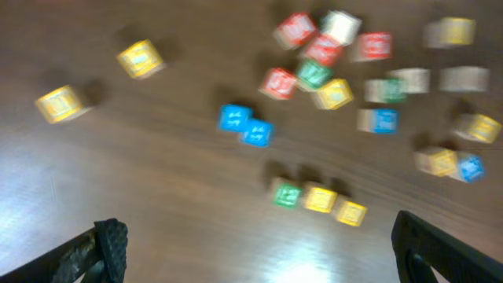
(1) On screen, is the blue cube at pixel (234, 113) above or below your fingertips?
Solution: Above.
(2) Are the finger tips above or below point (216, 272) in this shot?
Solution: Above.
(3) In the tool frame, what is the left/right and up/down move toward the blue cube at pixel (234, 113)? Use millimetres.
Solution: Left 21 millimetres, down 34 millimetres.
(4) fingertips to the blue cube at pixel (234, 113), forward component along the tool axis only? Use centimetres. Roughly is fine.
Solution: 23 centimetres.
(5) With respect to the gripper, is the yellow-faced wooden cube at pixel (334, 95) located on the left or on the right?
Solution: Right.
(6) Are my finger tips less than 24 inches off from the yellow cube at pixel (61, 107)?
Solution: Yes.
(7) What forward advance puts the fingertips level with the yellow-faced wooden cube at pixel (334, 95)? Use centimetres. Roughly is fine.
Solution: 25 centimetres.
